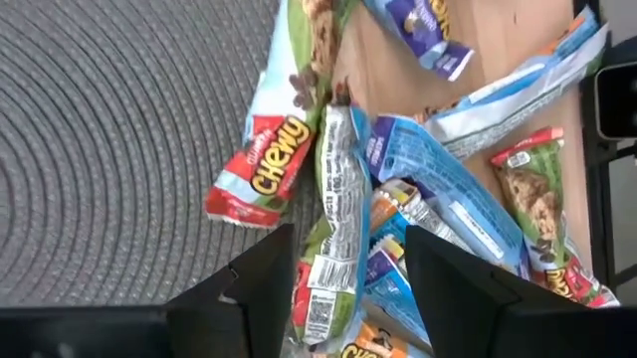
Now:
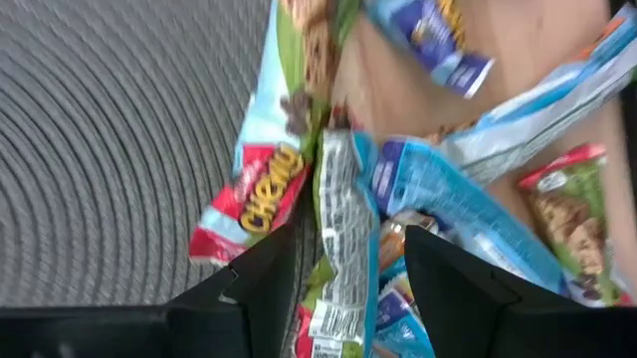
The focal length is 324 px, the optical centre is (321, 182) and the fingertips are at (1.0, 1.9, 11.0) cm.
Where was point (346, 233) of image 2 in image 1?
[344, 195]
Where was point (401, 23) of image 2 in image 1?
[395, 12]
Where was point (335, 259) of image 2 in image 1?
[333, 217]
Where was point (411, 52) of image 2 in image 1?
[403, 39]
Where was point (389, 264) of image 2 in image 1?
[378, 227]
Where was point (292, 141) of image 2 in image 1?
[298, 114]
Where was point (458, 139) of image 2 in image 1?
[440, 119]
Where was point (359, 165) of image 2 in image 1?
[356, 137]
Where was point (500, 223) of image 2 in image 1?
[473, 193]
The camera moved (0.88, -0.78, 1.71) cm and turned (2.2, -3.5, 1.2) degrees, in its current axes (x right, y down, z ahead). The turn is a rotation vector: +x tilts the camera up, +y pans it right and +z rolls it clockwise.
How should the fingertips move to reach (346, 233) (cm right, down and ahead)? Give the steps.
Match in image 1: (344, 195)
Lens distortion: small
With the camera's turn undone = (344, 195) rotated by (-2.2, 3.5, -1.2) degrees = (364, 207)
Disparity in y = 207 - 233 = -26 px
Pixels from centre = 207 - 182 = 25 px
Depth = (focal length * move down - pixels from centre * move ahead) / disparity = (324 * (-0.78) - 25 * 1.71) / (-26) = (-252.72 - 42.75) / (-26) = -295.47 / (-26) = 11.4 cm
Right of the camera = (x - centre x) * depth / focal length = (346 - 321) * 11.4 / 324 = 0.9 cm
Down from the camera = (y - centre y) * depth / focal length = (233 - 182) * 11.4 / 324 = 1.8 cm
From the fingertips = (right, down, depth) - fingertips = (0.9, 1.8, 11.4) - (1.0, 1.9, 11.0) = (-0.1, -0.1, 0.4) cm
Between the fingers? yes
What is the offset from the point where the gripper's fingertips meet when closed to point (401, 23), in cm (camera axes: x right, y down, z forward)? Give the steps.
Match in image 1: (395, 12)
Lens distortion: small
With the camera's turn undone = (395, 12) rotated by (-2.2, 3.5, -1.2) degrees = (411, 23)
Disparity in x = 411 - 401 = 10 px
Pixels from centre = 411 - 321 = 90 px
Depth = (focal length * move right - pixels from centre * move ahead) / disparity = (324 * 0.88 - 90 * 1.71) / 10 = (285.12 - 153.9) / 10 = 131.22 / 10 = 13.1 cm
Right of the camera = (x - centre x) * depth / focal length = (401 - 321) * 13.1 / 324 = 3.2 cm
Down from the camera = (y - centre y) * depth / focal length = (23 - 182) * 13.1 / 324 = -6.4 cm
From the fingertips = (right, down, depth) - fingertips = (3.2, -6.4, 13.1) - (1.0, 1.9, 11.0) = (2.2, -8.3, 2.1) cm
Between the fingers? no
